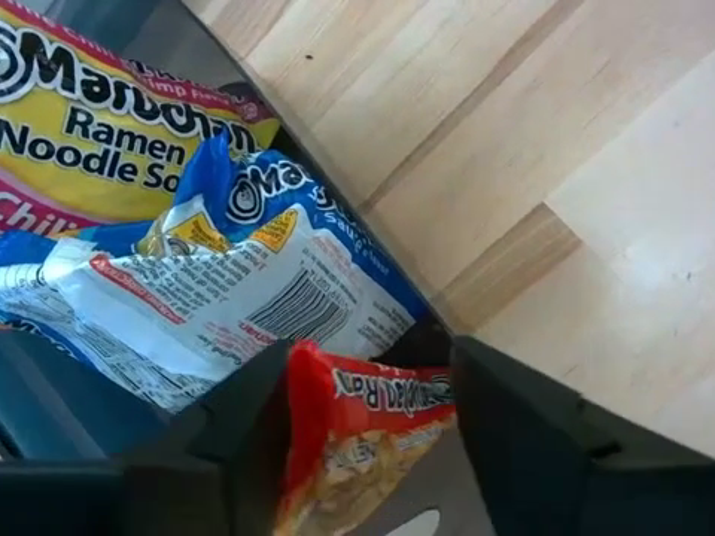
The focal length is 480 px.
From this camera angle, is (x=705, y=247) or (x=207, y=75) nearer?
(x=705, y=247)

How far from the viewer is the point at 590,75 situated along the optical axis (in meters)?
0.183

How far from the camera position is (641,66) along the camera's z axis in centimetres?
18.0

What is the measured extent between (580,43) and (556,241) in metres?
0.074

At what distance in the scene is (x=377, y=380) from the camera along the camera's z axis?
101mm

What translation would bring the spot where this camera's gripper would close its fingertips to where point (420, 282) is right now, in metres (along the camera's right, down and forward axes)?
(0.023, -0.014, 0.095)

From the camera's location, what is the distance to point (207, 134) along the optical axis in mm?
160

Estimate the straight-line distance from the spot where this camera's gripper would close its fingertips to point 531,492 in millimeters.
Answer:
45

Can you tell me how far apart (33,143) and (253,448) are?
0.115 meters

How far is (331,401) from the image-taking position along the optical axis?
88 millimetres

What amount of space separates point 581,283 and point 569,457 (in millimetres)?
141

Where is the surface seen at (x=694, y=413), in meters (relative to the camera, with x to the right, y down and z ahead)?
(0.126, 0.054, 0.186)

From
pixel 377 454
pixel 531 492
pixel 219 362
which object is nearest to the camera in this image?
pixel 531 492

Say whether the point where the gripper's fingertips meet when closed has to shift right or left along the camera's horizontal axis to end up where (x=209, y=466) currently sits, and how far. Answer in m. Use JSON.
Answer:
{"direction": "left", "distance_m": 0.021}

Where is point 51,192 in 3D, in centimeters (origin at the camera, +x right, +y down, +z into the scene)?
(-8.9, -2.2, 13.4)

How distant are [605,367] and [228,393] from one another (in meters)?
0.165

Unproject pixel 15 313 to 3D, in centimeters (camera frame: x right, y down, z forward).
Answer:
(-9.6, 1.3, 12.9)

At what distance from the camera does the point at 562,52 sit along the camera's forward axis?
0.185m

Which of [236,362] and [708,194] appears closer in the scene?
[236,362]

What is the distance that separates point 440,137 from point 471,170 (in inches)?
0.72

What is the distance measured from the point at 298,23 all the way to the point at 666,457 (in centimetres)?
20.4

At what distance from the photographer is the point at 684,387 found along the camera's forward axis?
7.31 inches

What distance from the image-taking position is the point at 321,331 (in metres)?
0.136

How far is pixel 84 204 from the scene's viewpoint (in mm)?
137

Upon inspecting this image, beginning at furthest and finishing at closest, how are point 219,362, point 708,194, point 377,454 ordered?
point 708,194 > point 219,362 > point 377,454

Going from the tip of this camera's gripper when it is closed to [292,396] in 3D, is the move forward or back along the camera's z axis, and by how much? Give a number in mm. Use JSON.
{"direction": "back", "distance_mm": 20}

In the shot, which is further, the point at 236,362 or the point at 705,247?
the point at 705,247
